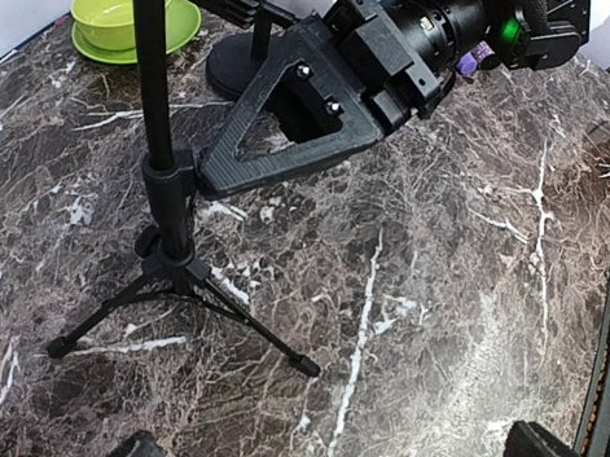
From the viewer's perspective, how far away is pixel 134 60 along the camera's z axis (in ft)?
1.35

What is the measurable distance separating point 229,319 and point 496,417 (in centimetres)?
22.0

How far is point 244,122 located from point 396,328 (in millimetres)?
215

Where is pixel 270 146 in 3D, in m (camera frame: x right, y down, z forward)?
(-0.032, -0.075, 0.404)

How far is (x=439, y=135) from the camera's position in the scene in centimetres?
45.1

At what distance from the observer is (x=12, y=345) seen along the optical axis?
0.27 metres

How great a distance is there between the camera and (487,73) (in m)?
0.53

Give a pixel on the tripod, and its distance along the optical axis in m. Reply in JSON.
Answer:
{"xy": [161, 156], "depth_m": 0.175}

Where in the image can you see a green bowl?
(106, 17)

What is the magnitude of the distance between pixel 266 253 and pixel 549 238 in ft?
0.94

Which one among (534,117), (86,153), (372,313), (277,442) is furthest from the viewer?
(534,117)

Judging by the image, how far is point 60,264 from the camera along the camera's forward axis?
0.31 metres

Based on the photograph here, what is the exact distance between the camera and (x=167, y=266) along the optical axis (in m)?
0.25

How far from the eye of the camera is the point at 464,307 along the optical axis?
1.152 ft

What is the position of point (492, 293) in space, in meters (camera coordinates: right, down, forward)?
(0.164, 0.057, 0.363)

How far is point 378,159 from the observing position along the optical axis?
0.42m

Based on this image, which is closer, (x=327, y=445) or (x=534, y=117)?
(x=327, y=445)

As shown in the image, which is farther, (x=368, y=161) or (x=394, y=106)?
(x=368, y=161)

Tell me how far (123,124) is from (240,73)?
0.13m
